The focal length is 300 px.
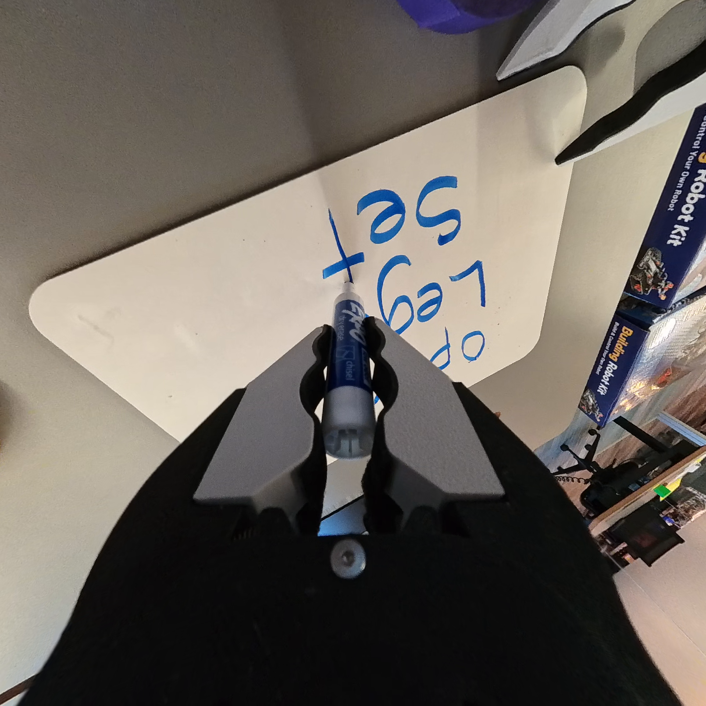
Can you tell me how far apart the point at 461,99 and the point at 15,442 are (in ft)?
1.00

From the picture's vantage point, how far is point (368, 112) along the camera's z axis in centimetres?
14.2

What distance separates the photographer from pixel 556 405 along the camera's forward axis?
42.6 cm

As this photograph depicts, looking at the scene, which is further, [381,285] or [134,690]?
[381,285]

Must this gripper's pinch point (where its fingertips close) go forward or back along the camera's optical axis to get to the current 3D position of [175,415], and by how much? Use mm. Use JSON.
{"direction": "forward", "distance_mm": 39}

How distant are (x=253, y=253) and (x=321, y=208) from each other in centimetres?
4.3

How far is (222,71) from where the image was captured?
0.12 metres

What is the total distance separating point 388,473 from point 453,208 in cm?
17.5

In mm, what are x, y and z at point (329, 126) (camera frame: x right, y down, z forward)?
(-11, -106, 139)

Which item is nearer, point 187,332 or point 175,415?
point 187,332

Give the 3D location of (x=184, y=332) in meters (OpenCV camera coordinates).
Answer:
(-0.094, -0.012, 0.165)

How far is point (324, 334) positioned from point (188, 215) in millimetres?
87

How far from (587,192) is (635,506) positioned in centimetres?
325.8

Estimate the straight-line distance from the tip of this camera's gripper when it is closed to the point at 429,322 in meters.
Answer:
0.10

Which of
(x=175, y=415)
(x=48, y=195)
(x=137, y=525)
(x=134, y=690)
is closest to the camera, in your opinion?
(x=134, y=690)

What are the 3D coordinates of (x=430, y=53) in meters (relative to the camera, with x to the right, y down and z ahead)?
(0.036, -0.140, 0.138)

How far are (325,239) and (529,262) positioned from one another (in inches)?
6.85

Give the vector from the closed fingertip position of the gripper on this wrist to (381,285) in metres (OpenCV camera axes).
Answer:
(0.021, -0.032, 0.044)

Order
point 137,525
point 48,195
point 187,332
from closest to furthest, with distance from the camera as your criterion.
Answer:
1. point 137,525
2. point 48,195
3. point 187,332

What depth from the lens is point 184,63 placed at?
0.364ft

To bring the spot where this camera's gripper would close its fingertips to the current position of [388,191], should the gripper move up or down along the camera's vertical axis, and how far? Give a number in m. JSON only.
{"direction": "up", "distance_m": 0.077}

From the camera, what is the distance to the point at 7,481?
6.87 inches

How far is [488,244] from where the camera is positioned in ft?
0.70

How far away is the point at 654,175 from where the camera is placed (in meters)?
0.24

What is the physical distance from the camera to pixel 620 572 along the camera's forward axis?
295.3 cm

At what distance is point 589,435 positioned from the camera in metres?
3.18
